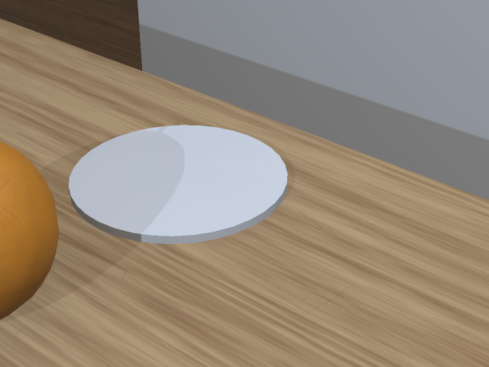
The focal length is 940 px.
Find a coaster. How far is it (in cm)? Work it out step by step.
Position in the image: (178, 184)
Edge pixels: (69, 184), (286, 184)
Size in the image = 286 − 69 = 217 px
Physical size ≈ 10.0 cm
Distance from the camera = focal length × physical size / size in the image = 940 × 10.0 / 217 = 43.3 cm
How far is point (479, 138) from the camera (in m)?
0.82
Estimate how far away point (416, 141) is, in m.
0.86
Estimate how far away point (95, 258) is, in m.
0.39
